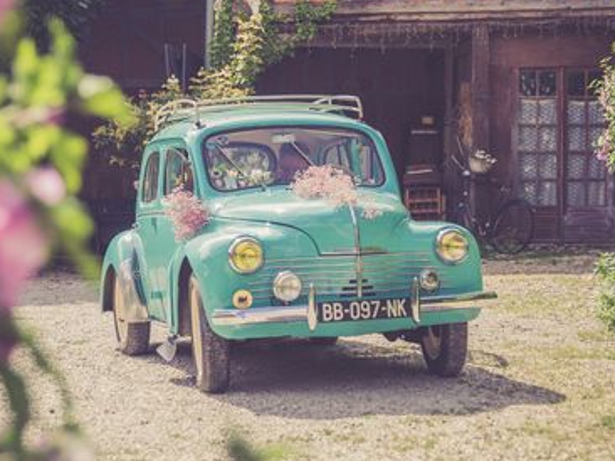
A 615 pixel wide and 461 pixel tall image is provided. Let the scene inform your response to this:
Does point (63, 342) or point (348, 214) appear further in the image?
point (63, 342)

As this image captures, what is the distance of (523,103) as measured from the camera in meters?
16.8

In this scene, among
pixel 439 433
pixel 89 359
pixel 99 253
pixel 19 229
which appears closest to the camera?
pixel 19 229

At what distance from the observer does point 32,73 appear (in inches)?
55.8

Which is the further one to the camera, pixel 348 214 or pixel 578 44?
pixel 578 44

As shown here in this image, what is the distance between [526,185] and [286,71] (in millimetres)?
4801

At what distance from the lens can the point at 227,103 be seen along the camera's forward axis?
8655mm

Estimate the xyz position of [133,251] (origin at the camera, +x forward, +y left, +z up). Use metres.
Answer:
(8.13, 1.23, -0.15)

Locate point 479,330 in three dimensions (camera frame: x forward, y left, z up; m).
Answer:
(8.87, -1.31, -0.76)

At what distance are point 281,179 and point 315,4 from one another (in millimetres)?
8722

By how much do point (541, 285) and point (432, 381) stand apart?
504 centimetres

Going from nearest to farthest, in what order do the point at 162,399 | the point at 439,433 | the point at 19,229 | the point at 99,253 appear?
the point at 19,229 → the point at 439,433 → the point at 162,399 → the point at 99,253

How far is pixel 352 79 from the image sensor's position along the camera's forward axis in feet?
63.8

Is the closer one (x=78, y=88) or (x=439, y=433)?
(x=78, y=88)

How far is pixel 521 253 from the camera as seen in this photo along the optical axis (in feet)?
50.4

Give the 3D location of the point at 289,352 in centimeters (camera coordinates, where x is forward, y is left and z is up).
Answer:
(844, 13, -89)

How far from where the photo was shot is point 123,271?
808cm

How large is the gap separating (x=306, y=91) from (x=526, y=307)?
10231 mm

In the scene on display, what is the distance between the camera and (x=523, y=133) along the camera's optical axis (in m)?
16.9

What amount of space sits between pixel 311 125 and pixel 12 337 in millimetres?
6191

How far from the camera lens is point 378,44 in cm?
1673

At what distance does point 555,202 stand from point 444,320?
10725 millimetres

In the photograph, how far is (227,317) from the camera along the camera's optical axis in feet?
20.4
